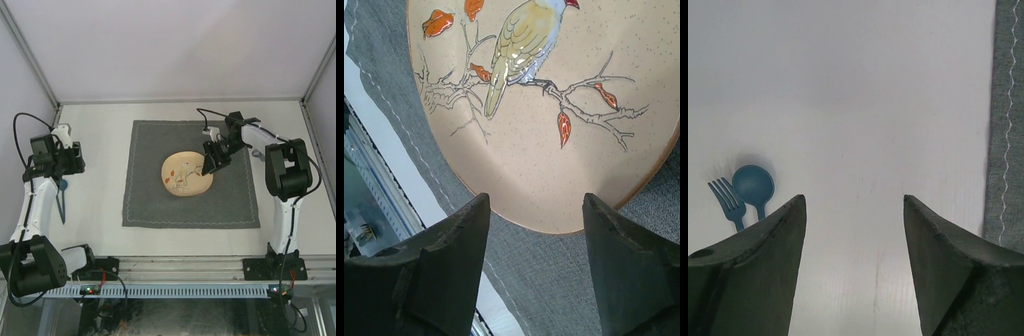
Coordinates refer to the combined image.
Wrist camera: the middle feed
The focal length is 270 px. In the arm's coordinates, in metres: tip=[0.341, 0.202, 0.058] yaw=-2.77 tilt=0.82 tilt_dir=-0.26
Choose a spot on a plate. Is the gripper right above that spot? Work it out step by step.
Plate: pixel (551, 105)
Spot straight below the gripper: (567, 179)
Error right in the picture ≈ -0.017 m
Error up in the picture ≈ 0.043 m
Picture right, in the arm's axes = (cos(yaw), sin(yaw)) = (cos(-2.77), sin(-2.77)) = (-0.932, -0.363)
Picture up, in the arm's axes = (-sin(yaw), cos(yaw)) = (0.363, -0.932)
Move = error right · picture right + error up · picture up = -0.017 · (-0.932, -0.363) + 0.043 · (0.363, -0.932) = (0.031, -0.034) m
Goal = tip + move = (0.341, 0.202) + (0.031, -0.034) = (0.372, 0.168) m
Distance to move = √(0.031² + (-0.034)²) = 0.046 m
Lined up (within 0.02 m)? 0.046 ≥ 0.02, so no
